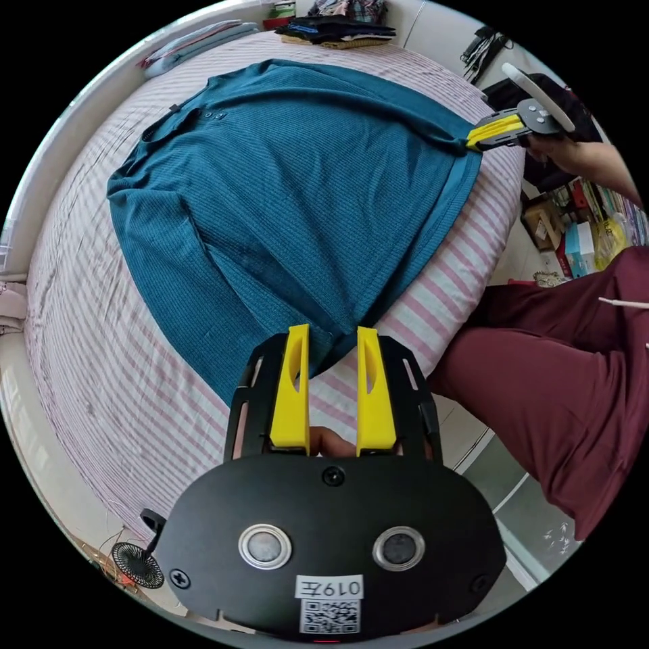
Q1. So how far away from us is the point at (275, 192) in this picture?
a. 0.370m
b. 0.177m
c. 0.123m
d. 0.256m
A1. d.

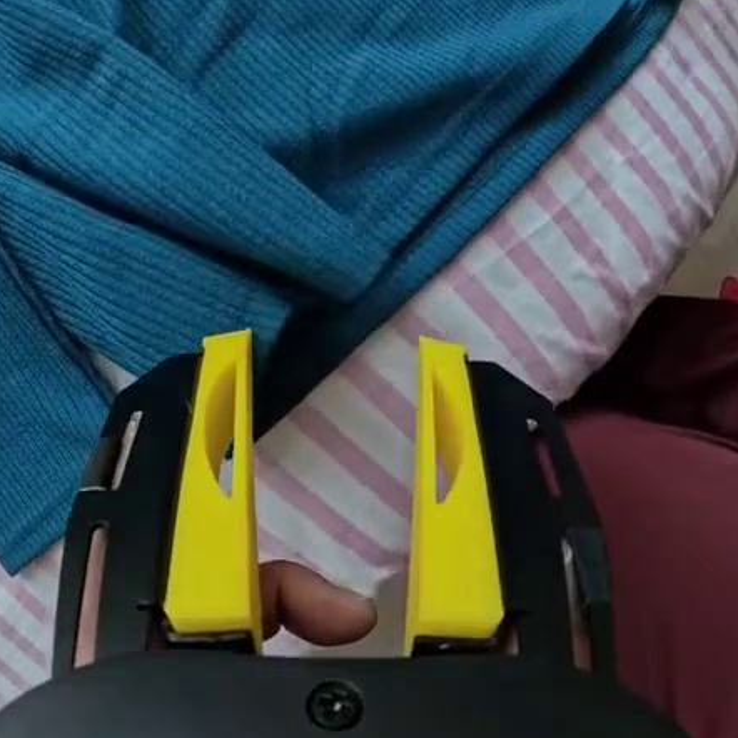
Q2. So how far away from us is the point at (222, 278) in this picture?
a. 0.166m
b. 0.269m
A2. b.

